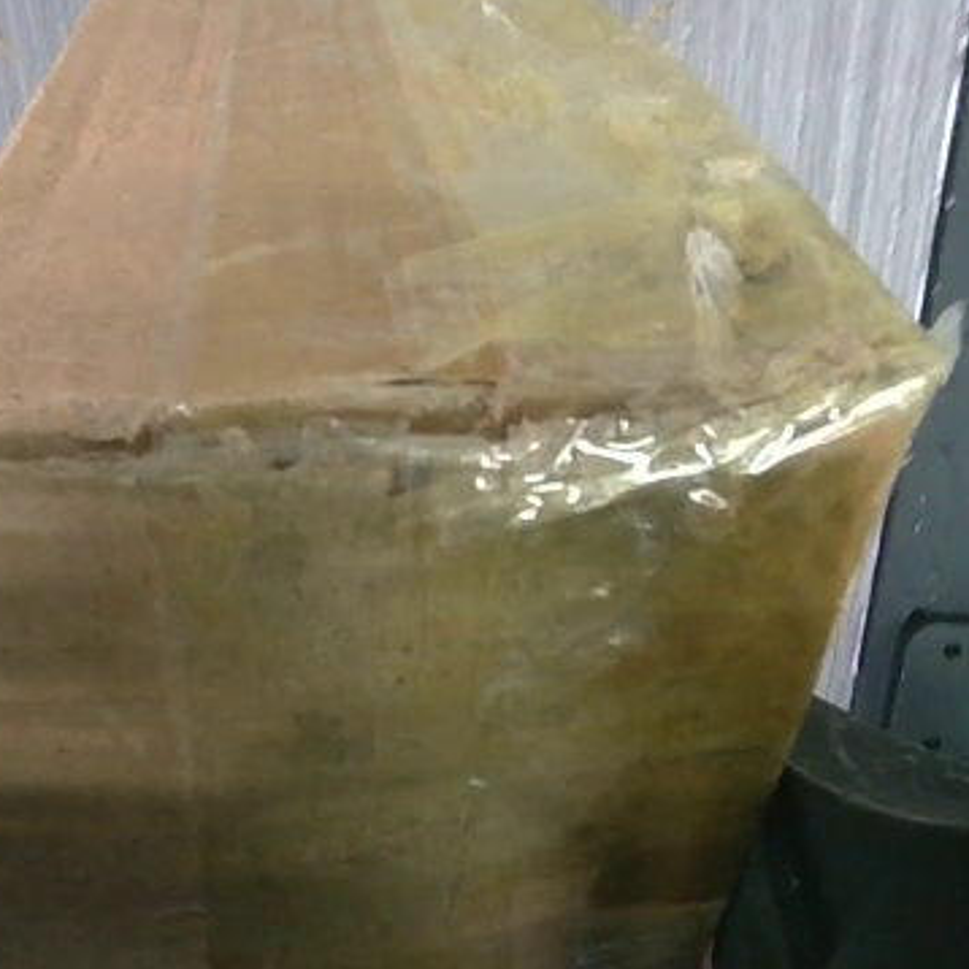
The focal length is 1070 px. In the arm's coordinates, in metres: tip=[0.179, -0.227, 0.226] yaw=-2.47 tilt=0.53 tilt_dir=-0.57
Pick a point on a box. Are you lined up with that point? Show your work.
Box: pixel (347, 496)
Going straight down, the gripper lands at: (497, 272)
Error right in the image ≈ 0.012 m, after correcting for the viewing angle (in raw pixels, the point is left of the landing spot)
Error up in the image ≈ 0.045 m, after correcting for the viewing angle (in raw pixels, the point is below the landing spot)
Image right, in the arm's axes = (cos(yaw), sin(yaw)) = (cos(-2.47), sin(-2.47)) = (-0.783, -0.622)
Image up, in the arm's axes = (-sin(yaw), cos(yaw)) = (0.622, -0.783)
Move = error right × image right + error up × image up = 0.012 × (-0.783, -0.622) + 0.045 × (0.622, -0.783) = (0.019, -0.043) m
New position = tip + move = (0.179, -0.227) + (0.019, -0.043) = (0.198, -0.270) m
Distance to move = √(0.019² + (-0.043)²) = 0.047 m
Lined up (within 0.02 m)? 0.047 ≥ 0.02, so no
